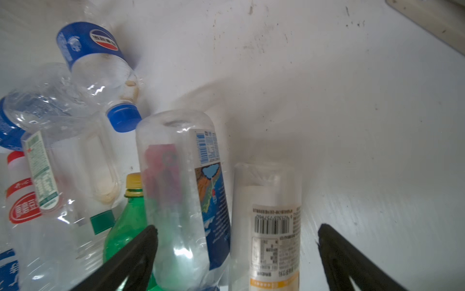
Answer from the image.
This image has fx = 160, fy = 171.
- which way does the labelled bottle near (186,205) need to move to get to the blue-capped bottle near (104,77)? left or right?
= left
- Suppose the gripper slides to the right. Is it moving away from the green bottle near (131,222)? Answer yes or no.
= yes
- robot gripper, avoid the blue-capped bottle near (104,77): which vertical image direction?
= down
